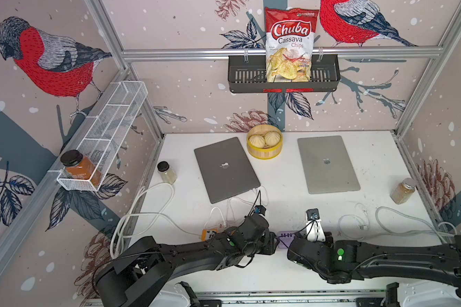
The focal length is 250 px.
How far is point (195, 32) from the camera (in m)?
0.920
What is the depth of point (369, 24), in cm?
90.8
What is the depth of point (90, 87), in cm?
82.0
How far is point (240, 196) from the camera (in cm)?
100.7
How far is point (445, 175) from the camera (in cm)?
97.4
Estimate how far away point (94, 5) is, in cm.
80.0
